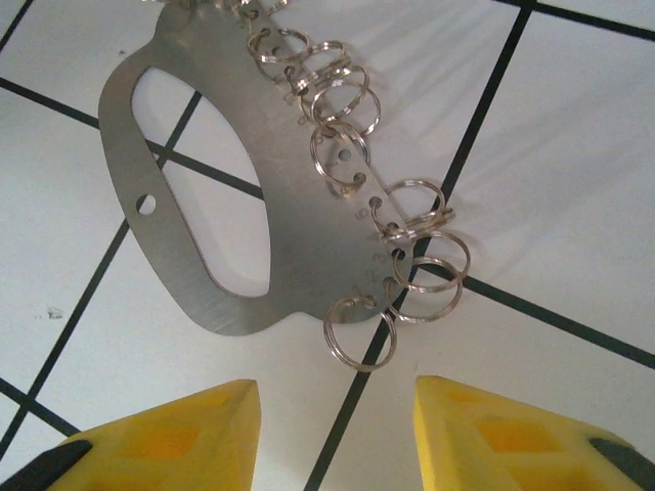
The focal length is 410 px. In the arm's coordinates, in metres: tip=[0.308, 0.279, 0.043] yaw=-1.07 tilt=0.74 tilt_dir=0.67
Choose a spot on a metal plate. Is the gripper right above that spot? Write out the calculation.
Metal plate: at (329, 255)
Going straight down, the gripper lands at: (351, 388)
Error right in the image ≈ -0.006 m
Error up in the image ≈ 0.042 m
Image right, in the arm's axes = (cos(yaw), sin(yaw)) = (cos(-1.07), sin(-1.07)) = (0.480, -0.877)
Image up, in the arm's axes = (-sin(yaw), cos(yaw)) = (0.877, 0.480)
Move = error right × image right + error up × image up = -0.006 × (0.480, -0.877) + 0.042 × (0.877, 0.480) = (0.034, 0.025) m
New position = tip + move = (0.308, 0.279) + (0.034, 0.025) = (0.342, 0.304) m
Length of the move = √(0.034² + 0.025²) = 0.042 m
Lined up (within 0.02 m)? 0.042 ≥ 0.02, so no
